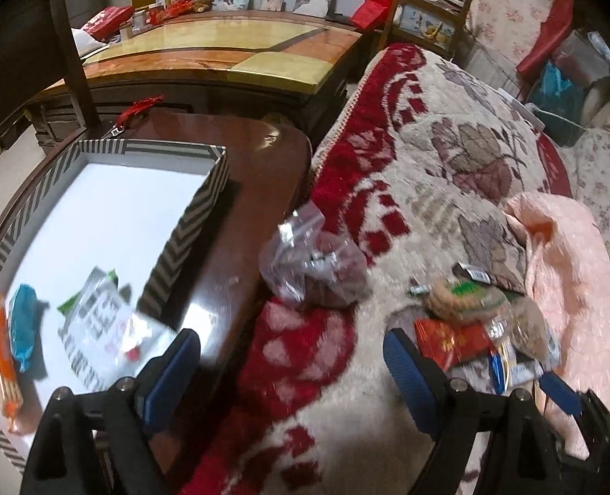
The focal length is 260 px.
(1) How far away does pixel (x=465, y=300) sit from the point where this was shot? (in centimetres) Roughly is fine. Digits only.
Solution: 16
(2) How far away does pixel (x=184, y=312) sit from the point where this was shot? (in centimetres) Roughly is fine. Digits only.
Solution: 16
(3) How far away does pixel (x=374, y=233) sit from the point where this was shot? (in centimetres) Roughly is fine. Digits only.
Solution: 23
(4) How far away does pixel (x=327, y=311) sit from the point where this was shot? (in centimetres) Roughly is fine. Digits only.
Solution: 19
